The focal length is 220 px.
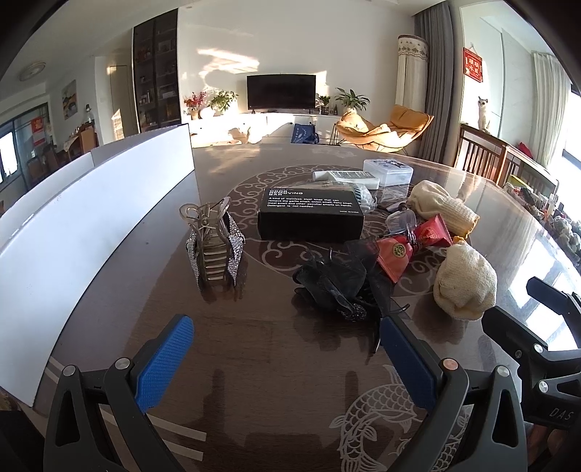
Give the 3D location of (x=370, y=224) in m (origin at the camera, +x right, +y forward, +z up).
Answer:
(0.107, 0.265, 0.033)

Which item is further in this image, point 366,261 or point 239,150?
point 239,150

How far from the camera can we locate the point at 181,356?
92 mm

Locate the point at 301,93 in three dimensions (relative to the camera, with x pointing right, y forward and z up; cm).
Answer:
(20.3, 233.0, 201.3)

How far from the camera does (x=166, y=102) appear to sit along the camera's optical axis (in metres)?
2.336

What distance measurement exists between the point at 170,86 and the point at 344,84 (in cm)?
238.2

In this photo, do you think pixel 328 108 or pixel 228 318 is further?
pixel 328 108

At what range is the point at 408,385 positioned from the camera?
0.071 meters

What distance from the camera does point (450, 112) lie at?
164.2 centimetres

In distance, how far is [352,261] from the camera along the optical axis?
0.165m

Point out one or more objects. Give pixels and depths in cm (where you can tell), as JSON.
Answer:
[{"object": "black bow clip", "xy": [334, 283], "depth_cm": 15.5}, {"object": "white box container", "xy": [90, 224]}, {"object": "black box", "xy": [310, 214], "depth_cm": 21.7}]

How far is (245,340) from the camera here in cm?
14.9

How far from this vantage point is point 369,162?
0.362 metres

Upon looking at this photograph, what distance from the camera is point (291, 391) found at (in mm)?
120

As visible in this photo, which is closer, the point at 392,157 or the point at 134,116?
the point at 392,157

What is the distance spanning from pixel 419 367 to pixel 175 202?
0.359 m

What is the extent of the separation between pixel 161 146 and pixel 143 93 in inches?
138.74

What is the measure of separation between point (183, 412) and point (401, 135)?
2.268 metres
